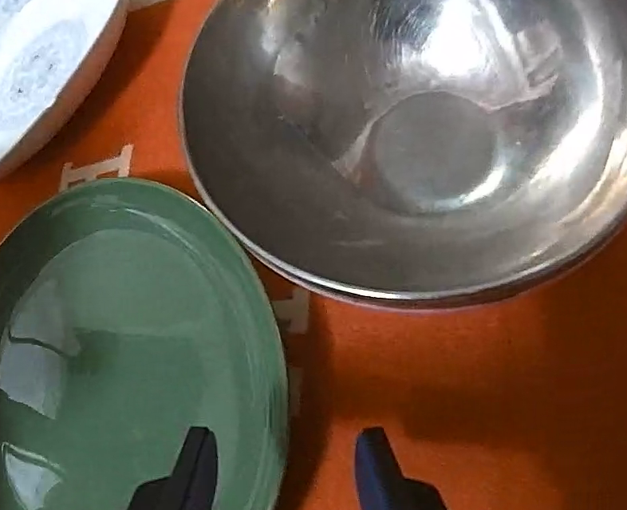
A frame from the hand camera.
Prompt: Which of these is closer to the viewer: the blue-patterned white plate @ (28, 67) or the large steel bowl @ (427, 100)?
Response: the large steel bowl

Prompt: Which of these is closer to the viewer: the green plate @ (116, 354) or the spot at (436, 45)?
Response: the spot at (436, 45)

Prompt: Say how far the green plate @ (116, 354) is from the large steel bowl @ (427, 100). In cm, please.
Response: ~14.2 cm

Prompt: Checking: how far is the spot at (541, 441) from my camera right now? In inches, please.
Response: ~5.0 in

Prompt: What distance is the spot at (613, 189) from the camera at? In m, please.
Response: ~0.087 m

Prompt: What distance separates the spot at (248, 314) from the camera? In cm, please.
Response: ~14.9 cm

